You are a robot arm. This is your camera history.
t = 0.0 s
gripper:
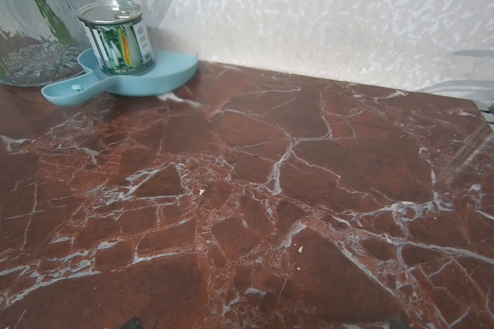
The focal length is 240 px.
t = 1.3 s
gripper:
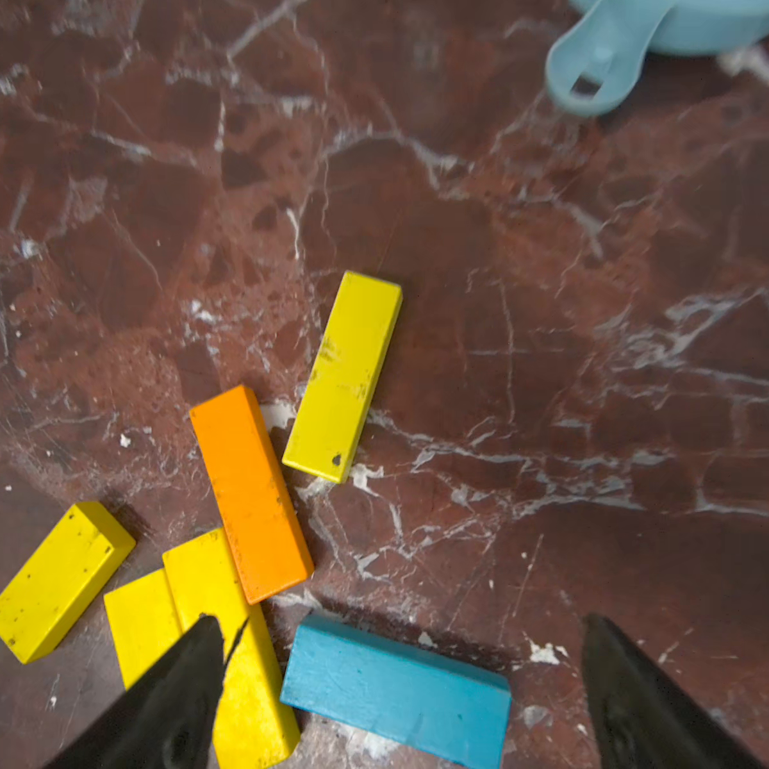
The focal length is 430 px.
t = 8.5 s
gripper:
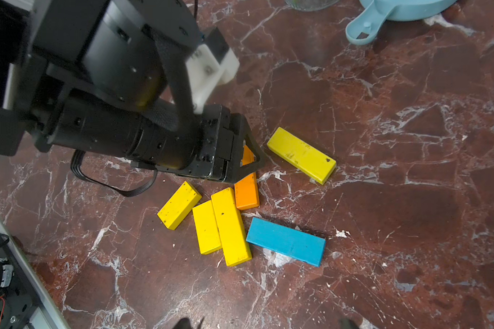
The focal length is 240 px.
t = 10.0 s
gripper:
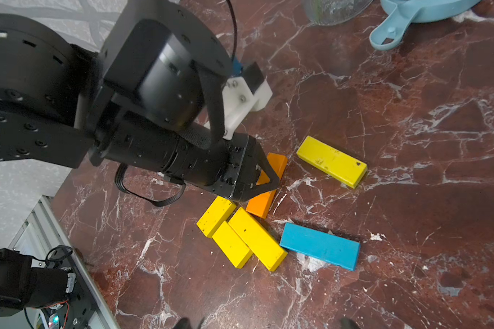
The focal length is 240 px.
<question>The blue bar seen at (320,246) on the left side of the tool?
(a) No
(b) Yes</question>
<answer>a</answer>
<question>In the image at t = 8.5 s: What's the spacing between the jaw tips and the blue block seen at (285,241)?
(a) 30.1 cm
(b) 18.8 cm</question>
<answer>b</answer>
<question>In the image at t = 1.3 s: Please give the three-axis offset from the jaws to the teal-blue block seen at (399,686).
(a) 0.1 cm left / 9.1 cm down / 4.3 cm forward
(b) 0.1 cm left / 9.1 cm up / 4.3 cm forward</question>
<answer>a</answer>
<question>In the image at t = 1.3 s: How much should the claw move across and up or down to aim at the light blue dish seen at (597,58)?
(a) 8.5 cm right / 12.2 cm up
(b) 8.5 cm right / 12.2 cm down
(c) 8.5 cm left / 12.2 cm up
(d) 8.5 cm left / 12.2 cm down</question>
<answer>a</answer>
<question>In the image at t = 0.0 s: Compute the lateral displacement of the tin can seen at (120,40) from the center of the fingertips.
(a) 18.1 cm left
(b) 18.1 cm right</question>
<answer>a</answer>
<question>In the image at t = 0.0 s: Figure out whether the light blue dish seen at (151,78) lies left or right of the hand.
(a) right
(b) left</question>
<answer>b</answer>
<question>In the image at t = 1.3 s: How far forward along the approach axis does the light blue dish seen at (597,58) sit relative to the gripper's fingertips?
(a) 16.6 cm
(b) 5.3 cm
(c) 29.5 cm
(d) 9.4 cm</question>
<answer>a</answer>
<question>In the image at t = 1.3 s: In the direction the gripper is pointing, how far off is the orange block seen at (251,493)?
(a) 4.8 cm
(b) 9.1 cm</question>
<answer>b</answer>
